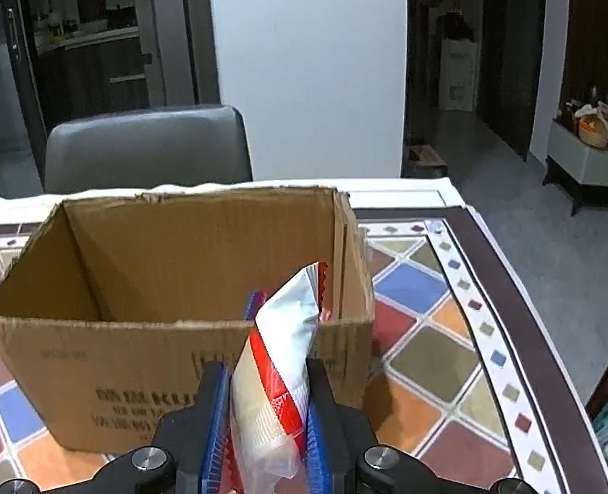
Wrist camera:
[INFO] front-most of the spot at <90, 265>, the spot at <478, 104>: The spot at <90, 265>
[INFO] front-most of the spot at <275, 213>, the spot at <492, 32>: The spot at <275, 213>
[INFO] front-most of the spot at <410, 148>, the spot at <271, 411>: The spot at <271, 411>
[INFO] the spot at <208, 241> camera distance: 35.4 cm
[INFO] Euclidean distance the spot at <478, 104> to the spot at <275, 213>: 343.8 cm
